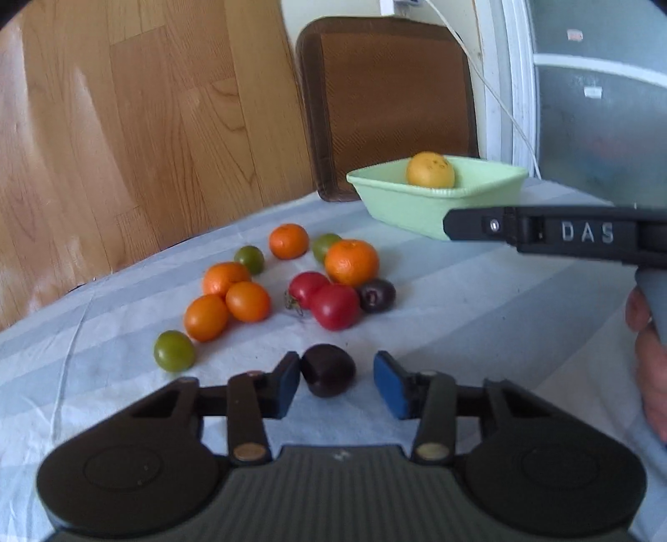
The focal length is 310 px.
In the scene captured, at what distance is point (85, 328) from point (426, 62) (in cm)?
65.5

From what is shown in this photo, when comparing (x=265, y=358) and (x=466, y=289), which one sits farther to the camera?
(x=466, y=289)

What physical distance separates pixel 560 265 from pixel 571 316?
0.072 meters

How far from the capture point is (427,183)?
35.7 cm

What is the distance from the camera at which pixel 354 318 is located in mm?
196

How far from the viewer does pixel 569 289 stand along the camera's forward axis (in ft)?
0.646

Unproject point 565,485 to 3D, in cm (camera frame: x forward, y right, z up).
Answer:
(3.9, 4.4, -3.9)

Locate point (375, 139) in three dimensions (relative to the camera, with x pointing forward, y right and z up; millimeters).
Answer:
(487, 59, 252)

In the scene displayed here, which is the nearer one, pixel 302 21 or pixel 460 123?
pixel 302 21

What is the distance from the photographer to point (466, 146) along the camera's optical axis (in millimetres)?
582

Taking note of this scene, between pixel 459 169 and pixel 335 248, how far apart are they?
10.51 inches

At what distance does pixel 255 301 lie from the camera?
206 mm

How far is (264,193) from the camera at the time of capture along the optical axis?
18.37 inches

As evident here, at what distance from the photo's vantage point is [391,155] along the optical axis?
0.515 metres

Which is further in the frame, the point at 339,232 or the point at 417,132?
the point at 417,132

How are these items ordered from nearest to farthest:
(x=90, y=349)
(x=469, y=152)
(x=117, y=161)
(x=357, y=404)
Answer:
1. (x=357, y=404)
2. (x=90, y=349)
3. (x=117, y=161)
4. (x=469, y=152)

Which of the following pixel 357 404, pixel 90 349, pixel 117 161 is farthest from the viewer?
pixel 117 161

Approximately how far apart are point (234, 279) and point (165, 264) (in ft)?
0.645

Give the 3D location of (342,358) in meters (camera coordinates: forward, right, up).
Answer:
(0.146, 0.001, -0.034)

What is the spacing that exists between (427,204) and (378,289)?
0.111 m

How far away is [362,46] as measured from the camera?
38.4cm

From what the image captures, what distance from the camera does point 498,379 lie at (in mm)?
147

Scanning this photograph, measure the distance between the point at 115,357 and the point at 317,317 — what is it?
17.0 cm
